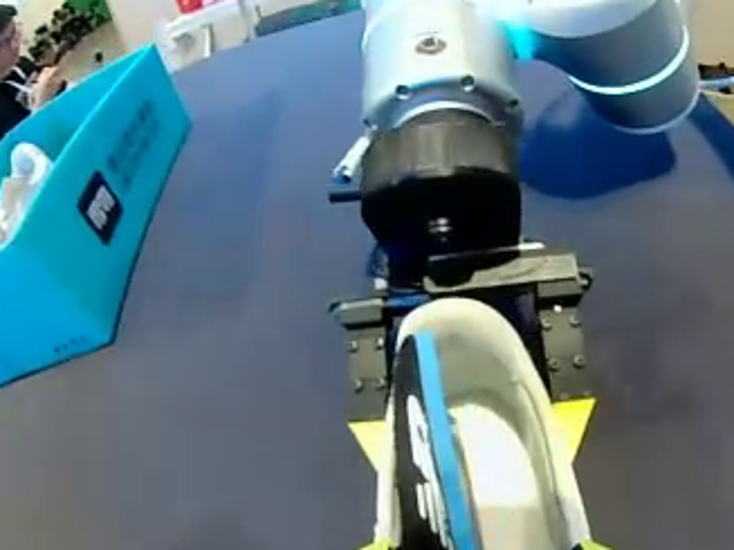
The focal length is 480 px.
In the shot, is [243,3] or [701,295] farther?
[243,3]

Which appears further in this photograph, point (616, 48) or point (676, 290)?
point (676, 290)

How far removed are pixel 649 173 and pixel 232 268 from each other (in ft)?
1.205

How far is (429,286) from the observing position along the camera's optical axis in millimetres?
227

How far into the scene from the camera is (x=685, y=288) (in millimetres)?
276

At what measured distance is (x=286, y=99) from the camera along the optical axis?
0.587 m

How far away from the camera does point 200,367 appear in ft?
1.104

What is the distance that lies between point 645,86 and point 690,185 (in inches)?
5.14

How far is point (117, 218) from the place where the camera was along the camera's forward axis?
42.7 cm

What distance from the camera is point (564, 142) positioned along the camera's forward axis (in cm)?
40.6

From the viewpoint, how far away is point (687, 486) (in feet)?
0.640

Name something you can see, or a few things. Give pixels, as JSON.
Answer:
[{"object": "insole", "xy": [483, 465]}]

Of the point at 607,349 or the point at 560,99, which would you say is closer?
the point at 607,349

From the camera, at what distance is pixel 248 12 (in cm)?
150.2

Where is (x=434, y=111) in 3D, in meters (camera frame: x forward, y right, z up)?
(0.237, 0.031, 0.086)

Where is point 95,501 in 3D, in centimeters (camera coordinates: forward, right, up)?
(28.9, -21.8, -15.2)

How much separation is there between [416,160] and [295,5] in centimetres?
201.8

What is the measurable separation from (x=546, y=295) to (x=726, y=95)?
237.7 cm
